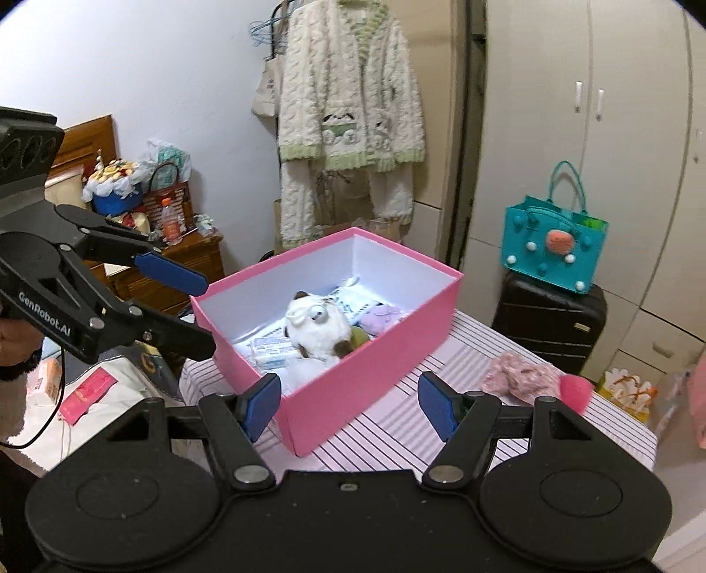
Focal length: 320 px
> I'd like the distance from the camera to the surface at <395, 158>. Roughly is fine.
Roughly 112 cm.
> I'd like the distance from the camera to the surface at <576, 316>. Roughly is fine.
Roughly 78 cm.
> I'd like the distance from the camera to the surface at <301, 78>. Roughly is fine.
Roughly 80 cm.
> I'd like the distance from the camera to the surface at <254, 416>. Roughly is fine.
Roughly 10 cm.
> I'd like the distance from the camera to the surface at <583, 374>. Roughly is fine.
Roughly 102 cm.
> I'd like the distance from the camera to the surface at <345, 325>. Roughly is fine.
Roughly 38 cm.
